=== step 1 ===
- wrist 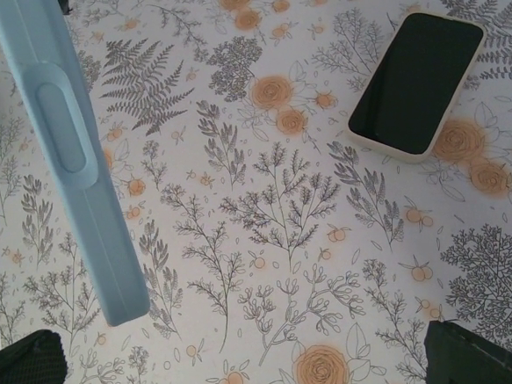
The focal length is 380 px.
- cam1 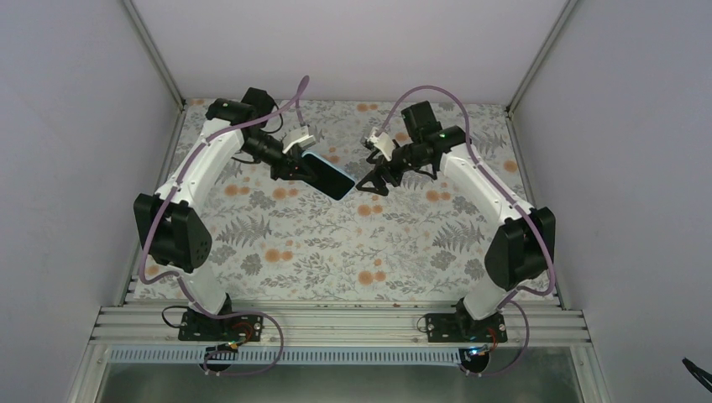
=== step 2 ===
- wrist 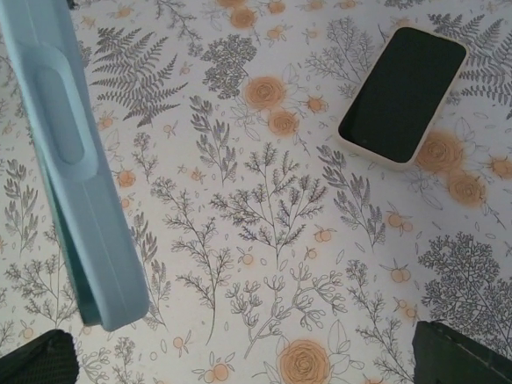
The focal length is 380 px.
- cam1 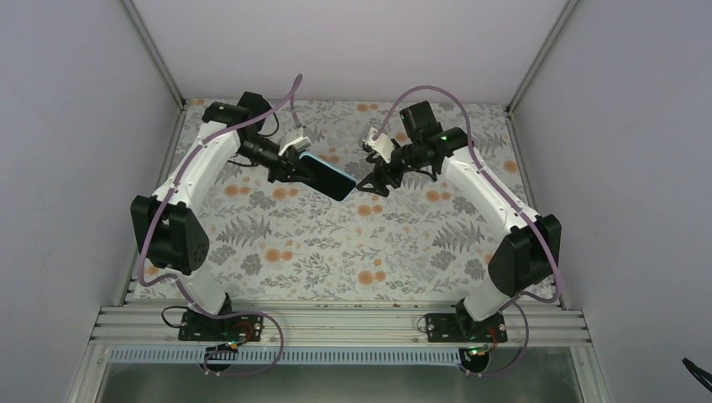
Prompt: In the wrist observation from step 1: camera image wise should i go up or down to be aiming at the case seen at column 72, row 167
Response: up

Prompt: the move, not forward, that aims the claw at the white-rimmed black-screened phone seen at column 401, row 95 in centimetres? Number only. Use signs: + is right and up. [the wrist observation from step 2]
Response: [14.1, 2.2]

